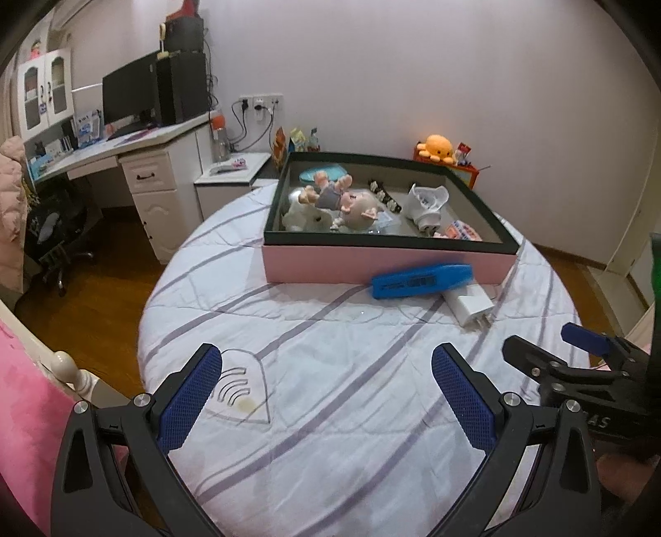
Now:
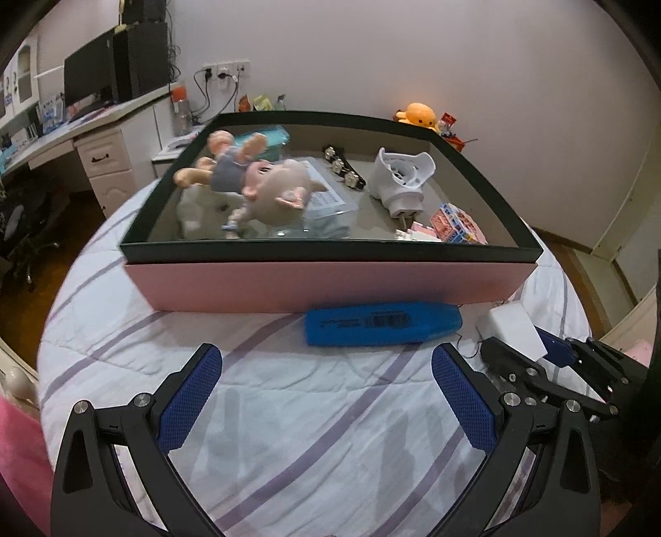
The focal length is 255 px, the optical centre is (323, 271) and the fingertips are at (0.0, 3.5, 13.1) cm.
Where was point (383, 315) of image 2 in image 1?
[419, 278]
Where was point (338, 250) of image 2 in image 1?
[398, 241]
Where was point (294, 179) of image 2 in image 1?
[370, 202]
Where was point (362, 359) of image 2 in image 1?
[408, 308]
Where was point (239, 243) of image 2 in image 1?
[346, 234]
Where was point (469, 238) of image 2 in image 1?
[470, 240]
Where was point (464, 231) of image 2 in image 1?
[468, 237]
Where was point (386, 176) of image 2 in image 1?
[416, 202]
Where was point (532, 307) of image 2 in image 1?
[520, 288]
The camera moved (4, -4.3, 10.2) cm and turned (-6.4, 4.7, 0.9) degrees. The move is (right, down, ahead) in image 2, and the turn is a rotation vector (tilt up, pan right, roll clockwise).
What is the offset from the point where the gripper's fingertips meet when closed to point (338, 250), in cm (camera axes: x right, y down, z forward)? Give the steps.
In image 1: (398, 241)
Lens distortion: too large to triangulate
Depth by eye ≈ 12.0 cm
Right of the camera = (x - centre x) * depth / focal length = (338 - 323) * 12.0 / 255 = 0.7 cm
Down from the camera = (y - centre y) * depth / focal length = (250 - 271) * 12.0 / 255 = -1.0 cm
Offset = (right, down, depth) - fingertips = (0.7, -1.0, 12.0) - (0.0, 3.5, 13.1) = (0.7, -4.5, -1.1) cm
Between the fingers? no
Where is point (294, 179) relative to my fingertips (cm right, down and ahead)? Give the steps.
In image 1: (370, 202)
Lens distortion: small
Without the rotation = (370, 202) rotated by (6.4, -4.7, -0.9) degrees = (349, 171)
Shift in x = 349 - 294 = 55 px
Pixels from centre = 349 - 323 = 26 px
Depth = (focal length * move right - pixels from centre * move ahead) / shift = (255 * 4 - 26 * 10.2) / 55 = (1020 - 265.2) / 55 = 754.8 / 55 = 13.7 cm
Right of the camera ≈ -1.7 cm
Down from the camera ≈ -5.2 cm
Offset = (right, down, depth) - fingertips = (-1.7, -5.2, 13.7) - (0.0, 3.5, 13.1) = (-1.7, -8.7, 0.6) cm
Between the fingers? no
